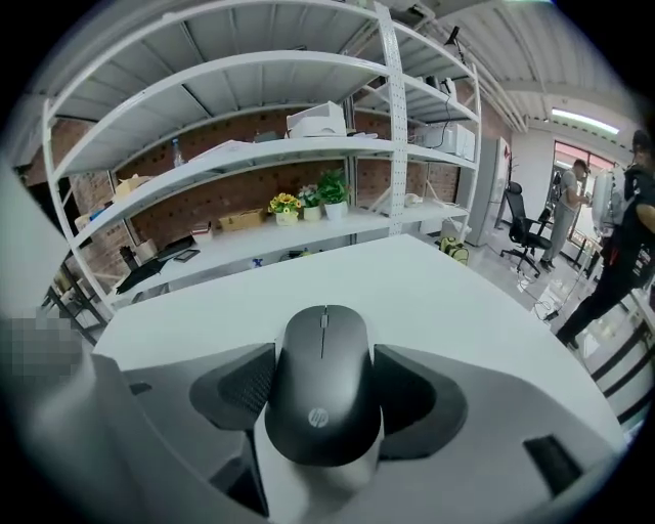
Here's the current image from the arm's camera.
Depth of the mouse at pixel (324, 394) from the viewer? 6.8 centimetres
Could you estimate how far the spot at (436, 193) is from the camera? 178.2 centimetres
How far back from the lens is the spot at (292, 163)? 109.5 centimetres
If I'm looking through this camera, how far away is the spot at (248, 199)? 112.8 centimetres
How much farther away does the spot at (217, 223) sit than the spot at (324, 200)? 32.0 centimetres
